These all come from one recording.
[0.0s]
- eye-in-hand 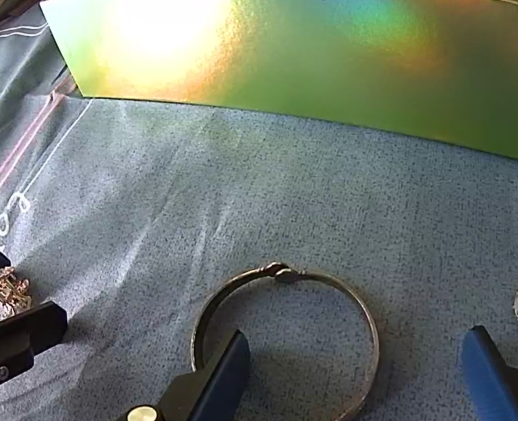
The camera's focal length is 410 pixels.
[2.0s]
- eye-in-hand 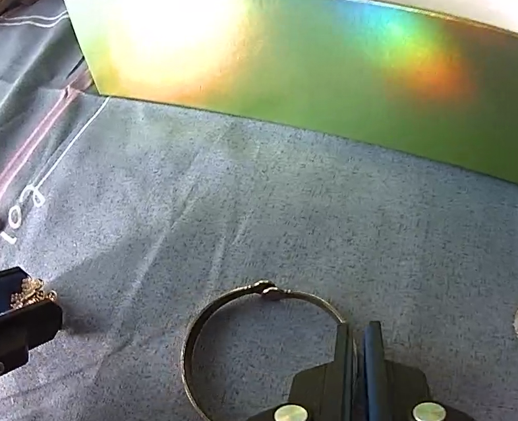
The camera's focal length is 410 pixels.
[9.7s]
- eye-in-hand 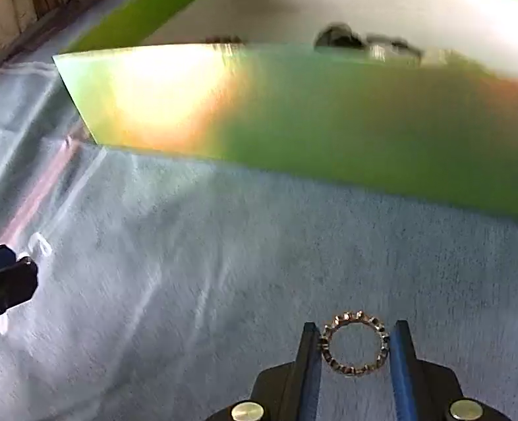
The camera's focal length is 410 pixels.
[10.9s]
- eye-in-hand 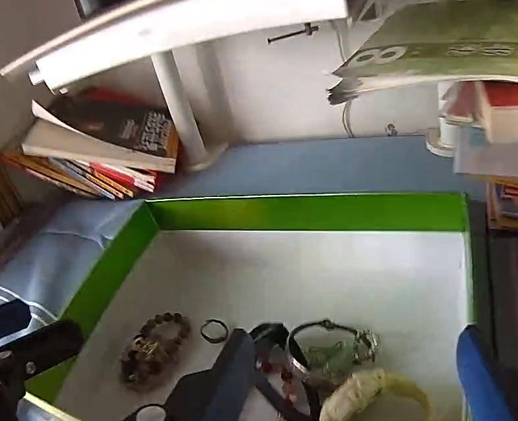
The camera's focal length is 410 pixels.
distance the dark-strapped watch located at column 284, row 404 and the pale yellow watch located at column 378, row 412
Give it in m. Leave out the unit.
0.056
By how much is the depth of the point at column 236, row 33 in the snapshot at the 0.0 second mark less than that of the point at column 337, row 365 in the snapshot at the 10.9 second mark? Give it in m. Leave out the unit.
0.079
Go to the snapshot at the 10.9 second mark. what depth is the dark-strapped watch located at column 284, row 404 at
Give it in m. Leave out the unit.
0.225
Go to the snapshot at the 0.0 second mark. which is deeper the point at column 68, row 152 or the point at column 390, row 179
point at column 68, row 152
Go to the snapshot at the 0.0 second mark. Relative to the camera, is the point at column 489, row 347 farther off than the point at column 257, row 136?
no
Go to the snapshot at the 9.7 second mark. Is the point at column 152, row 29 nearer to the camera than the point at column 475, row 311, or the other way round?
point at column 475, row 311
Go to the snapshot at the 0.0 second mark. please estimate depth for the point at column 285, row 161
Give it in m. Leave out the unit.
0.171
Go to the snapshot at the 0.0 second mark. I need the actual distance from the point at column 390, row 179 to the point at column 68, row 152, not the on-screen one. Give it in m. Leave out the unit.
0.170
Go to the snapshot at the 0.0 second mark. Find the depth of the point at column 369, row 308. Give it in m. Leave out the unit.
0.126
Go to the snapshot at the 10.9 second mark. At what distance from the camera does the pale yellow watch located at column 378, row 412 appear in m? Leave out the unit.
0.206
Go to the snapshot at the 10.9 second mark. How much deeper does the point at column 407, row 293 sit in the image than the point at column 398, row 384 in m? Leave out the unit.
0.081
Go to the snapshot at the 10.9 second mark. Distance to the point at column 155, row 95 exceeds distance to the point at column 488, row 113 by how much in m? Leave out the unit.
0.391
